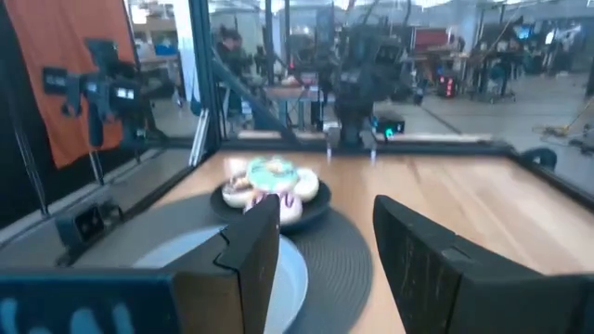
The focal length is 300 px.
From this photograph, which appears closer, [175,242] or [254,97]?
[175,242]

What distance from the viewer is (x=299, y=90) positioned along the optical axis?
2.232 meters

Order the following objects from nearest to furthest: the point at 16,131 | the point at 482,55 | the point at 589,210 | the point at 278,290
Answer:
the point at 278,290 → the point at 589,210 → the point at 16,131 → the point at 482,55

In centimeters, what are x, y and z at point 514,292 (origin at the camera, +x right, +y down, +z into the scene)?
(3.4, 2.0, 4.6)

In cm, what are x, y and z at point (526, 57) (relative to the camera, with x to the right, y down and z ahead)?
(330.2, -155.8, 426.4)

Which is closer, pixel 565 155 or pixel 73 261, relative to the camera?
pixel 73 261

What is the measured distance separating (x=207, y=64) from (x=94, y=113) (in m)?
0.338

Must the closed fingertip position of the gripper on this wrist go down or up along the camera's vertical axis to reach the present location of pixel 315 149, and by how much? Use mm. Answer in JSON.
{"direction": "up", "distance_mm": 60}

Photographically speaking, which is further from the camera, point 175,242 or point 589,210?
point 589,210

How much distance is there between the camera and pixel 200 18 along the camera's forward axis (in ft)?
2.437

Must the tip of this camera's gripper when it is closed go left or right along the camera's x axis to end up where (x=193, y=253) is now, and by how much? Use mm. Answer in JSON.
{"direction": "left", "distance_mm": 33}

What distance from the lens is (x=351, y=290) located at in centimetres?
32.5

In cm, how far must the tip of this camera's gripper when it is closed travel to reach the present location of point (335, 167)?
57.8

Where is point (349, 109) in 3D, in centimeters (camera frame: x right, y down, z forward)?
(12.8, -13.6, 73.1)

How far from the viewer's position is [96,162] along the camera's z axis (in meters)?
3.196

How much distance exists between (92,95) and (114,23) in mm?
2700

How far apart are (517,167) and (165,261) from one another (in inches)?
28.06

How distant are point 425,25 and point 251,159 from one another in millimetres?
5157

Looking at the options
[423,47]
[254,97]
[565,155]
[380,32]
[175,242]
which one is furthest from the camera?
[423,47]

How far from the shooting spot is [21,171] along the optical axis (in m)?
2.431

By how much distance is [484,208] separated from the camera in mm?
488

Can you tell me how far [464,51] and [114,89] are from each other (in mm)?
5238

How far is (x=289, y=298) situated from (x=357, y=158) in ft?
1.583

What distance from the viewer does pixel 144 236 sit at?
43.6 centimetres

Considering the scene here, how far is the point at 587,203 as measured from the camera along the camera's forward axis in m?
0.477

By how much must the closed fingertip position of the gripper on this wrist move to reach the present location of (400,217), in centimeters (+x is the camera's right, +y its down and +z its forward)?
(1.9, -0.4, -2.3)

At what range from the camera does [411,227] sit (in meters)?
0.079
